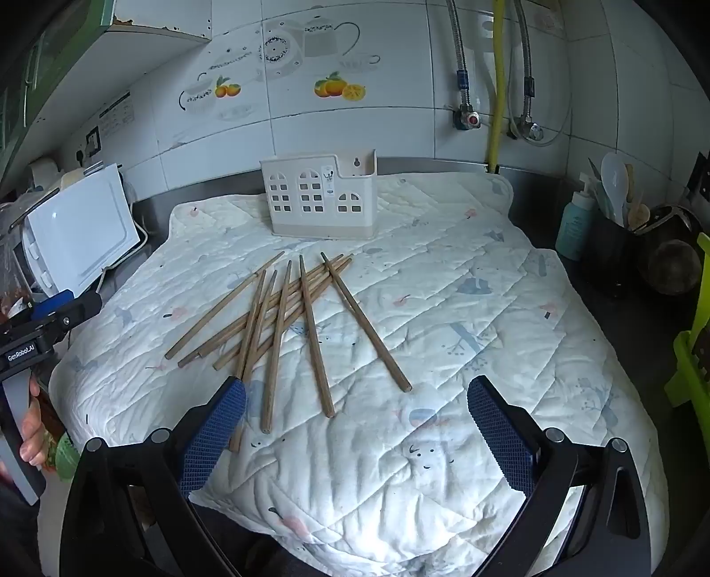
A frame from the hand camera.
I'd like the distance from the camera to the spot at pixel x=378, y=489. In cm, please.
14.7 centimetres
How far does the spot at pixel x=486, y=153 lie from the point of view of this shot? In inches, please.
17.9 inches
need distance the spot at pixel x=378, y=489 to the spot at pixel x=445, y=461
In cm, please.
4.9 centimetres
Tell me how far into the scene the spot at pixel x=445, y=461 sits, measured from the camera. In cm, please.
15.6 centimetres
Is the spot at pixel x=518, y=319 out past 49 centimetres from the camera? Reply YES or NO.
NO
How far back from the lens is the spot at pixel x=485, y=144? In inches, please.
17.4 inches
